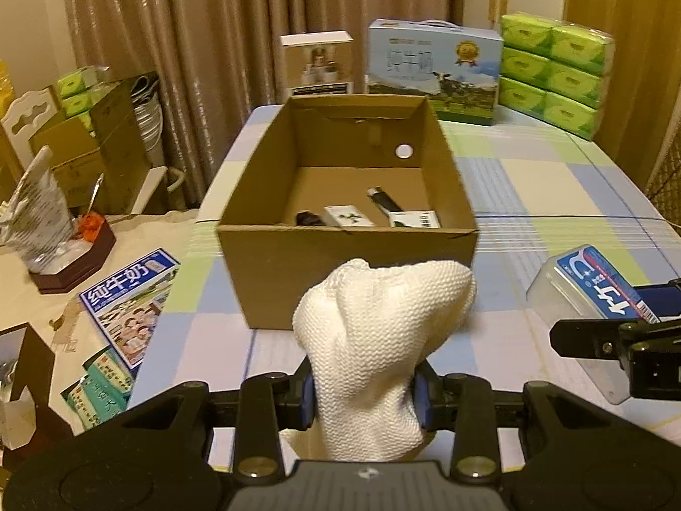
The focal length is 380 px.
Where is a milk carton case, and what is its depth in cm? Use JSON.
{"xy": [445, 62], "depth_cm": 66.6}
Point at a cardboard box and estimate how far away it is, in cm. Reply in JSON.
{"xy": [326, 148], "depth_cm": 57.9}
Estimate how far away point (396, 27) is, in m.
0.64
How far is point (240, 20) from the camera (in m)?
1.26
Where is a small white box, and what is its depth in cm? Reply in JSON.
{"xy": [337, 216], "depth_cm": 44.2}
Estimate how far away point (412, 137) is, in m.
0.56
